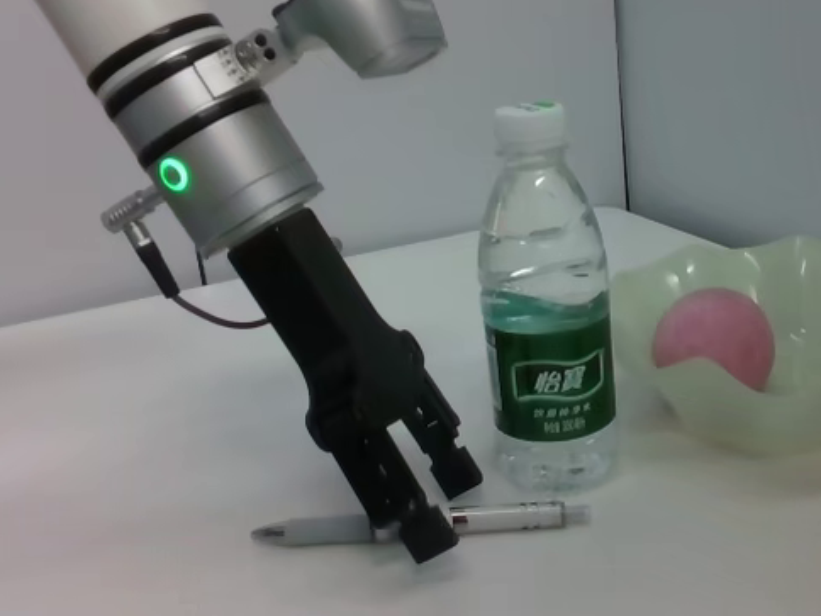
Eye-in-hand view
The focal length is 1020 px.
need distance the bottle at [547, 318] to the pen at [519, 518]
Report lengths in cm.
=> Looks like 8.9 cm.
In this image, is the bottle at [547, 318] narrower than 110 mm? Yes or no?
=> yes
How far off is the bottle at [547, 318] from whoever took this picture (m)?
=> The camera is 0.456 m from the bottle at [547, 318].
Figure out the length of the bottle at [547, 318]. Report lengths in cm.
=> around 18.0 cm
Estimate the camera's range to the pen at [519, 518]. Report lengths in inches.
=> About 17.9 in.
